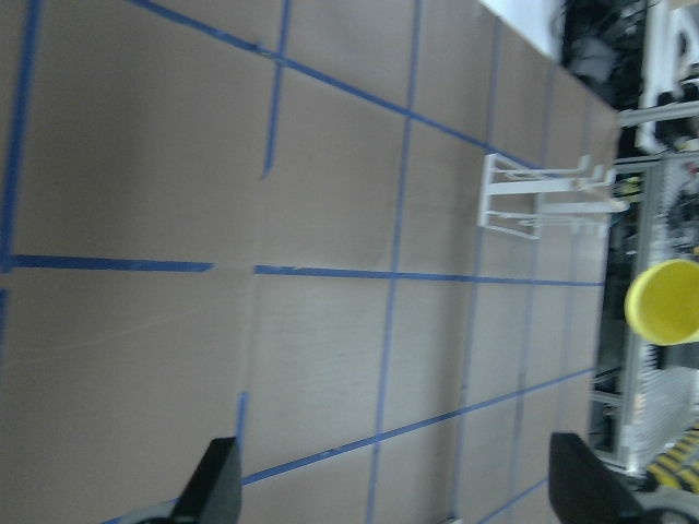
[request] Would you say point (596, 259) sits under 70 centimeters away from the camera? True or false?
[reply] False.
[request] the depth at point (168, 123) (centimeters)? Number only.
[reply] 47.5
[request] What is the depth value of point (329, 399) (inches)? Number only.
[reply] 24.5
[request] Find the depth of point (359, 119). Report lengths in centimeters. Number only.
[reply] 63.1
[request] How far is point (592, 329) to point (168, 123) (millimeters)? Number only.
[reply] 989
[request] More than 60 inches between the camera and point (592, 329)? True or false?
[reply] False.
